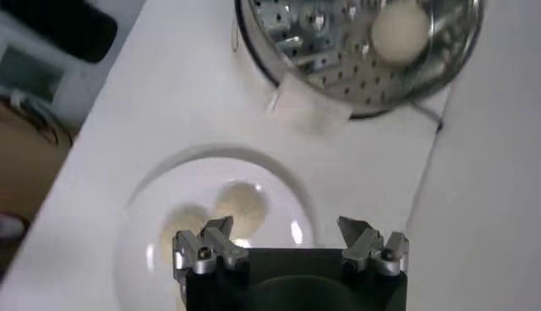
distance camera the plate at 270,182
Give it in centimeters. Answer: Somewhere near 47 centimeters.
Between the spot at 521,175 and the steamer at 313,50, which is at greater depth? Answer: Looks like the spot at 521,175.
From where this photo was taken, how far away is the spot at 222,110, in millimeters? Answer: It's about 470 millimeters away.
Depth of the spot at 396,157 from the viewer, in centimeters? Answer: The camera is 54 centimeters from the spot at 396,157.
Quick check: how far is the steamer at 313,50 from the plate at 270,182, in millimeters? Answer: About 218 millimeters, straight-line.
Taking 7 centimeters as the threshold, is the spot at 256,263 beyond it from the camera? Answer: Yes.
